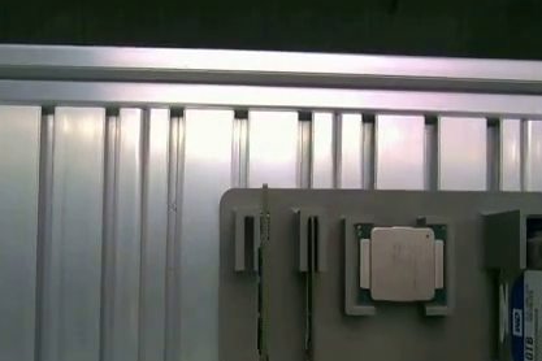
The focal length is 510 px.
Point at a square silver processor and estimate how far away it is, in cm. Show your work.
Position in the image: (404, 264)
Opposite edges: (361, 264), (442, 264)
Apparent size = 442 - 361 = 81 px
True size: about 4.8 cm
Distance from the camera = focal length * true size / apparent size = 510 * 4.8 / 81 = 30.2 cm
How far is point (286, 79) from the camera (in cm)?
32.2
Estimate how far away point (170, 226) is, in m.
0.317
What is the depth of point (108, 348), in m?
0.313
